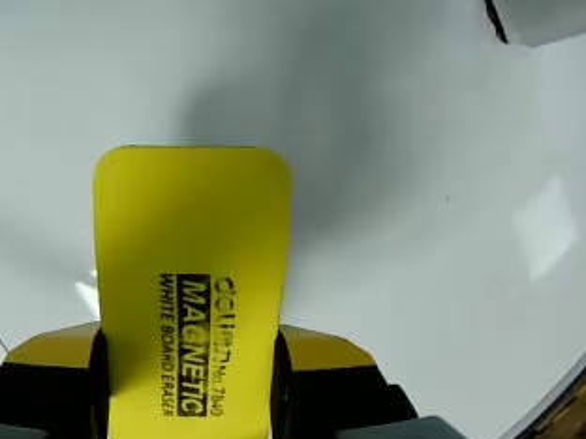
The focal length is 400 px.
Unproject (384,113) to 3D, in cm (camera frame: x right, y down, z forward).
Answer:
(4.5, -4.9, 18.3)

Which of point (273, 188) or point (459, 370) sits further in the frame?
point (459, 370)

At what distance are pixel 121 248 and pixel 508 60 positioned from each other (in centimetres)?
22.0

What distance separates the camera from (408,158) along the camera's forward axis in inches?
7.43

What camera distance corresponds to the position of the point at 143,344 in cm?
9.1

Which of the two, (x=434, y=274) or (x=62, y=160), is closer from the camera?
(x=62, y=160)

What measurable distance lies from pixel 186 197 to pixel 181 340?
1.42 inches

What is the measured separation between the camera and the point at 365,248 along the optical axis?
19.2cm

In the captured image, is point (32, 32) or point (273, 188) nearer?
point (273, 188)

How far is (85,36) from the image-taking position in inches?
5.96

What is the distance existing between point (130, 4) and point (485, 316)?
25.6 centimetres

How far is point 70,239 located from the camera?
0.545 feet

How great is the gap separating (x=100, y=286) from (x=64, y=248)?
10.0 cm

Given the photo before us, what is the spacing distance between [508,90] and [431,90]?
5.6 centimetres

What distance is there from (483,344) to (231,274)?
0.642ft

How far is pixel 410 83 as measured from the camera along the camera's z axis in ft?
0.601

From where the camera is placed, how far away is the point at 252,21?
0.165m

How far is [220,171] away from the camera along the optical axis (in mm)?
89

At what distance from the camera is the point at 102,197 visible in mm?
84

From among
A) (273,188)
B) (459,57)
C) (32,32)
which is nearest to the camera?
(273,188)

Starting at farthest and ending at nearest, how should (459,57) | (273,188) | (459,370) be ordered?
(459,370) → (459,57) → (273,188)

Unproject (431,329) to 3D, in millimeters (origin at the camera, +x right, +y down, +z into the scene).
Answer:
(79, 62, 208)

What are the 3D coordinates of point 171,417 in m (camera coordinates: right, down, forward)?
(-0.029, 0.056, 0.096)
